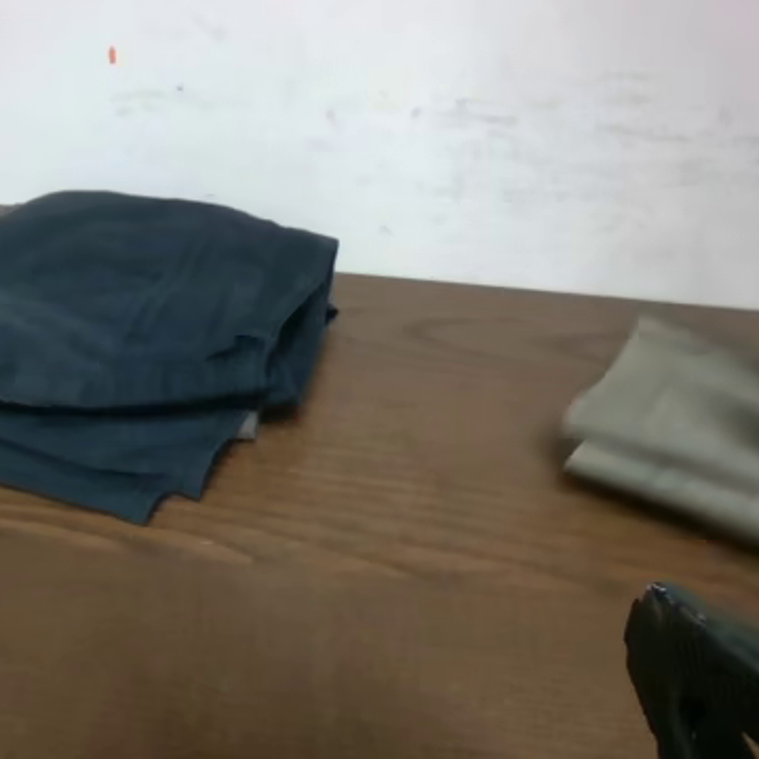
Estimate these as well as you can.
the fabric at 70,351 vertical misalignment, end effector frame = 8.4 centimeters down.
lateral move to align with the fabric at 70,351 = 13.4 centimeters to the left.
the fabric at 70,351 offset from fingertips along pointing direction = 28.6 centimeters.
